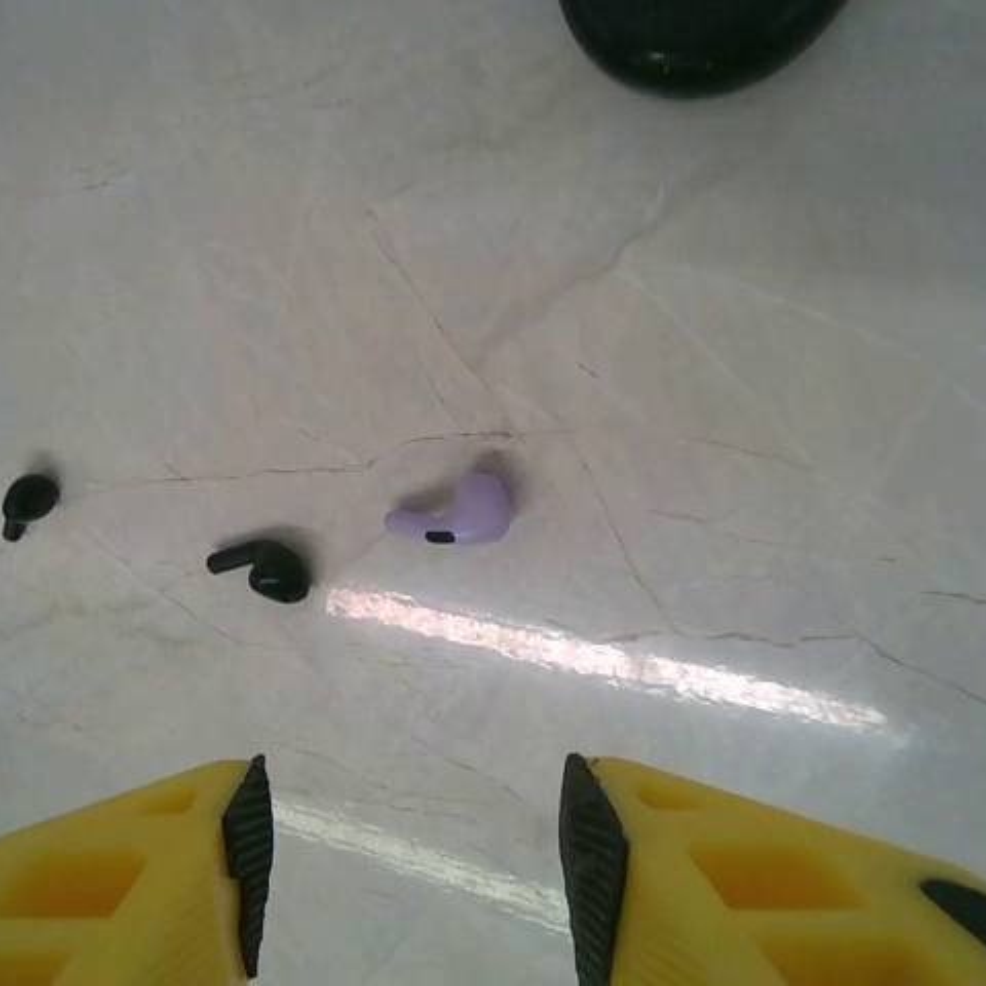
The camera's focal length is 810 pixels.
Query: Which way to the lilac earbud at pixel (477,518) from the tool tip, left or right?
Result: right
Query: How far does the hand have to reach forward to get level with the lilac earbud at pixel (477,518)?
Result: roughly 9.1 centimeters
